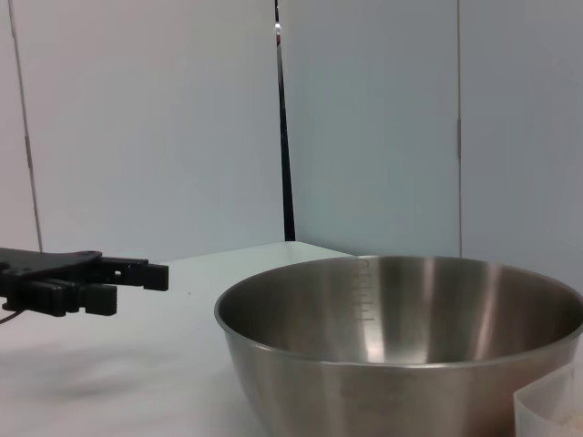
How far are the spot at pixel <15, 146> and the spot at pixel <151, 62> from each other? Answer in centimetres. A rough figure will do. Write numbers in words.
Twenty-three centimetres.
Depth of the spot at pixel <240, 361> from the viewer? Answer in centimetres. A rough figure will do. Write numbers in words.
Thirty-one centimetres.
Estimate the real-world distance between the spot at pixel <223, 47> and the spot at pixel <482, 390>. Answer in centimetres. A rough figure will do. Write numbers in words.
Seventy-eight centimetres.
Find the distance between the spot at pixel <537, 213> and the spot at pixel <240, 361>. Answer in centimetres. A rough figure will do. Write numbers in words.
Forty-two centimetres.
I want the depth gap: how far behind the spot at pixel <465, 42> is the spot at pixel <151, 62>? Answer in centimetres. A rough figure will do. Write numbers in words.
Twenty-one centimetres.
Depth of the spot at pixel <223, 47> from the viewer? Answer in centimetres. A rough figure will do. Write numbers in words.
Ninety-two centimetres.
Please verify whether the lens is less than 20 centimetres from the spot at pixel <482, 390>.
No.
